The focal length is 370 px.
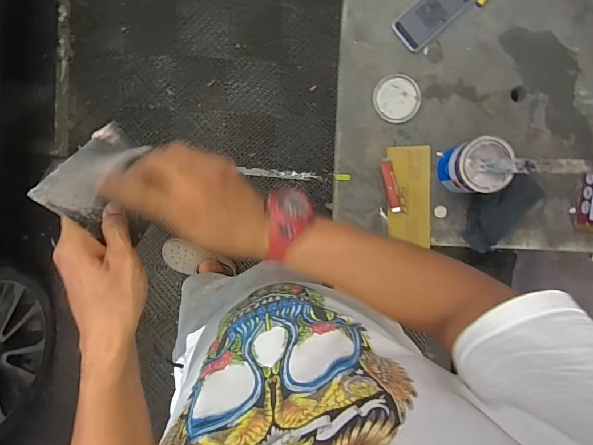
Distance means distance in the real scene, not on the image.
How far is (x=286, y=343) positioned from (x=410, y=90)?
2.171 ft

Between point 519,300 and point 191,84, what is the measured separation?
145.1cm

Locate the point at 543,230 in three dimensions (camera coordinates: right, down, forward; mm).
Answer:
(569, 20, 864)

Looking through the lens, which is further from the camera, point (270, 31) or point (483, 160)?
point (270, 31)

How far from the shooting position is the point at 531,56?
82.5cm

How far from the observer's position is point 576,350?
261 millimetres

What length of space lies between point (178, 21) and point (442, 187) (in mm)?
1211

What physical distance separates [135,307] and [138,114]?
1322mm

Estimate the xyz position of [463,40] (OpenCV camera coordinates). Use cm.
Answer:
(36.2, -39.3, 82.4)

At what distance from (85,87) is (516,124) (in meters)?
1.50

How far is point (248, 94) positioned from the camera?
1.48 metres

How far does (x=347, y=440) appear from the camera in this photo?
230 mm

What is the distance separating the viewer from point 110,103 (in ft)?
4.84

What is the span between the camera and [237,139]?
1.48 m

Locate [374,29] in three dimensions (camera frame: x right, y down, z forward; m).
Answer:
(0.165, -0.409, 0.810)

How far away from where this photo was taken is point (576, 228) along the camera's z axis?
0.86 meters

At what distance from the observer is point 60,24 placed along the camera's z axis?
1464mm

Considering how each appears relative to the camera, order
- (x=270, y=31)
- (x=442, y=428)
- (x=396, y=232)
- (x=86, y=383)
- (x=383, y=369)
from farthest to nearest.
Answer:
(x=270, y=31)
(x=396, y=232)
(x=86, y=383)
(x=383, y=369)
(x=442, y=428)

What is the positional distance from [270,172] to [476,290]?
1200 mm

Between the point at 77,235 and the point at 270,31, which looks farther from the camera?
the point at 270,31

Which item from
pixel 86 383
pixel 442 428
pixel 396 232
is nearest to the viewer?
pixel 442 428

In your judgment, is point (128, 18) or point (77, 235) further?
point (128, 18)

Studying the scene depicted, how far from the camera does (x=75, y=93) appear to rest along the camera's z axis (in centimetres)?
148.2
